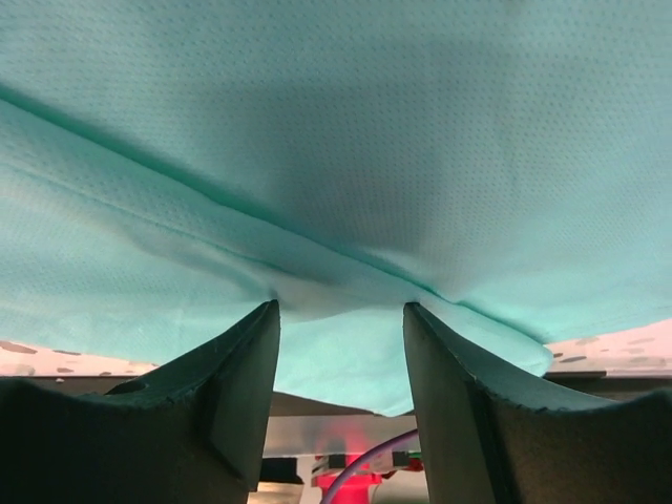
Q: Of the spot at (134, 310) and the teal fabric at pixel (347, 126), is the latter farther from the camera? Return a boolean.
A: false
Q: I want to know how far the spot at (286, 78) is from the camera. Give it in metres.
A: 0.073 m
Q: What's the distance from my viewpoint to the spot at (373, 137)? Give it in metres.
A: 0.086 m
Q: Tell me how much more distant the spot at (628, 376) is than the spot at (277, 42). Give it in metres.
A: 0.243 m
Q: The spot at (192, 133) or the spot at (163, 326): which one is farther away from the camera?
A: the spot at (163, 326)
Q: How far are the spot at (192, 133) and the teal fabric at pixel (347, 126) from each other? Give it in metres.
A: 0.031 m
